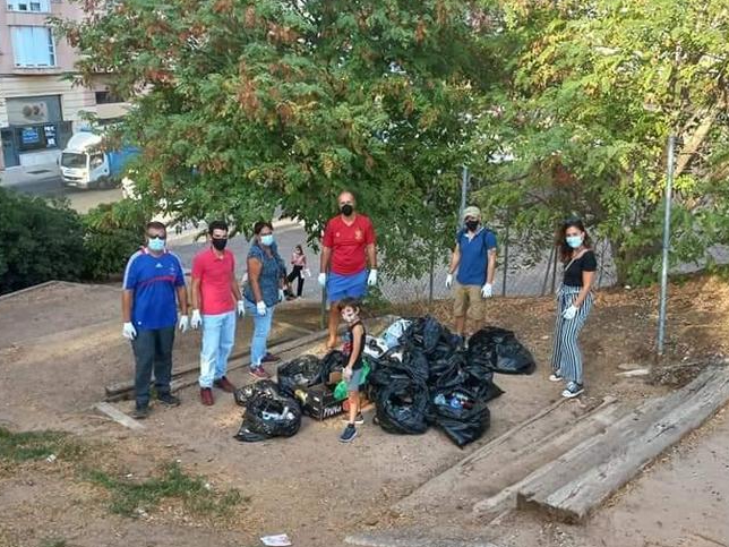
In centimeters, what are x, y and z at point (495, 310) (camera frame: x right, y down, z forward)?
(173, 49, 1019)

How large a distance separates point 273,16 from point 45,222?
8.09 meters

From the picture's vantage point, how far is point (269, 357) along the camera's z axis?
26.7 ft

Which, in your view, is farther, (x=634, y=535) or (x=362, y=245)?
(x=362, y=245)

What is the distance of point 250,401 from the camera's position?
6406mm

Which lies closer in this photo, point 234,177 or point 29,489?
point 29,489

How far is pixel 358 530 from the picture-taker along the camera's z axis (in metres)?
4.80

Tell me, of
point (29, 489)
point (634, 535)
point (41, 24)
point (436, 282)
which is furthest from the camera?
point (41, 24)

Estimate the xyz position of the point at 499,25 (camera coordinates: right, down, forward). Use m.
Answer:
(1.79, -3.29, 10.21)

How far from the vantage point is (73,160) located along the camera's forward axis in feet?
106

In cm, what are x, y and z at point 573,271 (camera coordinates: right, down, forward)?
(180, -2, 664)

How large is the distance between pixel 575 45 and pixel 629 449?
4.99 m

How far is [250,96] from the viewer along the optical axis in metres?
7.63

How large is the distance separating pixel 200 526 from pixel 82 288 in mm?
9822

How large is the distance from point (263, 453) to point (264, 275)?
6.69ft

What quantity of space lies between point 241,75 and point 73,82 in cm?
311

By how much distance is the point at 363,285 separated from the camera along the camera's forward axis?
809cm

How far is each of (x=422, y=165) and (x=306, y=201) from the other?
1.78 metres

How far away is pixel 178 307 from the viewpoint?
6.99 metres

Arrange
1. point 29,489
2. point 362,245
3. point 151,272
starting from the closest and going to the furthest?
point 29,489 < point 151,272 < point 362,245

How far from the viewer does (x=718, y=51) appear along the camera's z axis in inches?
310

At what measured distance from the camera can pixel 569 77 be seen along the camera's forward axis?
29.0ft
